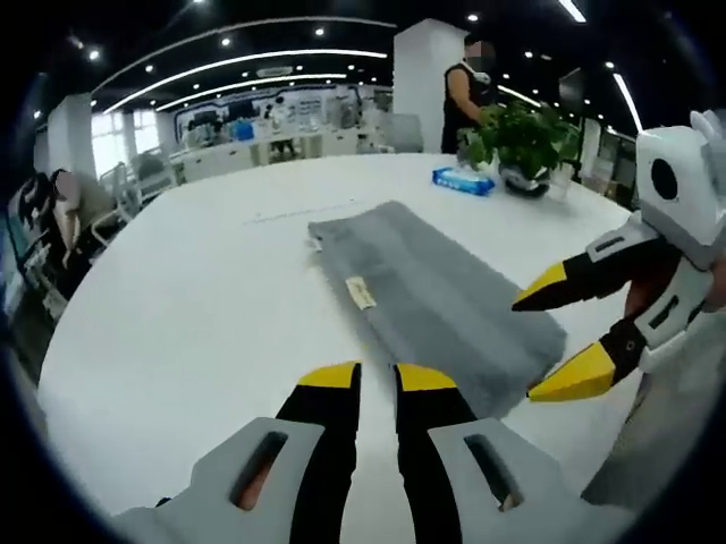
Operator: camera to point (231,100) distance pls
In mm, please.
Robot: approx. 3862 mm
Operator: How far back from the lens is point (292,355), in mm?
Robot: approx. 189 mm
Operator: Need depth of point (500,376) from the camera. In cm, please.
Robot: approx. 15.6 cm
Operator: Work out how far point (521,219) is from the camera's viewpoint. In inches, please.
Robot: approx. 18.2 in
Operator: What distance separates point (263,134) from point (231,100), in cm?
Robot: approx. 329.4 cm
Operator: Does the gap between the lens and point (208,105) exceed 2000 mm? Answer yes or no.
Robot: yes
